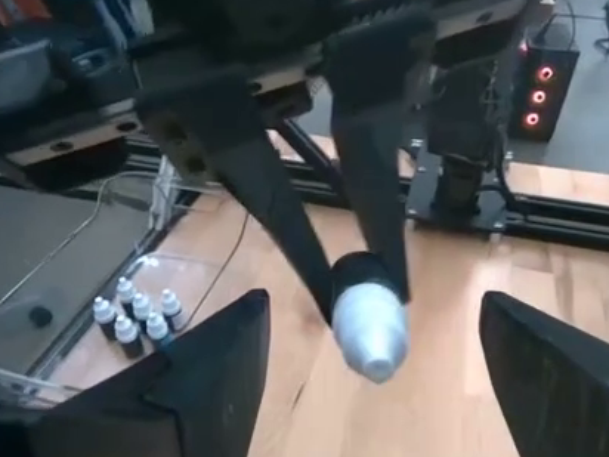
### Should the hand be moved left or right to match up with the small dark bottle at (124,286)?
left

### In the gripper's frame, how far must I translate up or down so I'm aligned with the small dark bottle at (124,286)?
down: 16.0 cm

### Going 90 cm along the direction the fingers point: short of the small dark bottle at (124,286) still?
no

